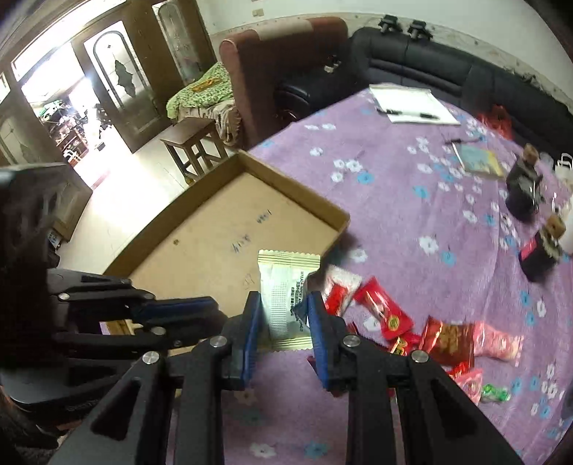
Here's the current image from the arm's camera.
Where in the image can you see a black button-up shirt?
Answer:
not found
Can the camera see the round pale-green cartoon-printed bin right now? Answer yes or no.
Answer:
no
Camera distance of the point at 259,201 (centimeters)?
Answer:
approximately 31.0 centimetres
Locate a dark red foil packet and estimate the distance from the camera (centimeters).
Answer:
449,339, 16.0 centimetres
Is the white snack packet @ 286,289 nearer than 5 centimetres to the camera or not? Answer yes or no.
Answer:
no
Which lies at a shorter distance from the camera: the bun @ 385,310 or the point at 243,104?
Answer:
bun not visible
Tell me how far it is between the point at 318,122 and the point at 399,65. Measure in centimeters.
Answer:
approximately 112.5 centimetres
